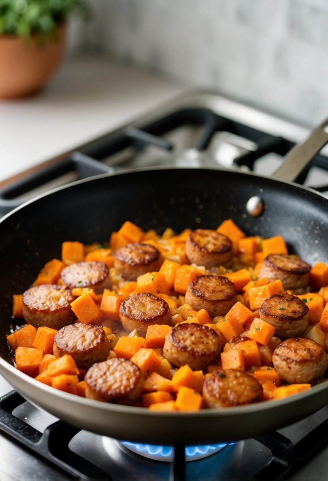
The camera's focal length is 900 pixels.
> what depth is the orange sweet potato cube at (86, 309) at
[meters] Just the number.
0.638
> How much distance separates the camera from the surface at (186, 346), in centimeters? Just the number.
57.8
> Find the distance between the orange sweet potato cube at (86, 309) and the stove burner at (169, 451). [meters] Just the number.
0.118
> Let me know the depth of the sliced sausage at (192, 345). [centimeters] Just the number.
57.9
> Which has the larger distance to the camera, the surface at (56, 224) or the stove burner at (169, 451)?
surface at (56, 224)
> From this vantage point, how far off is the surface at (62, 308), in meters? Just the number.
0.637
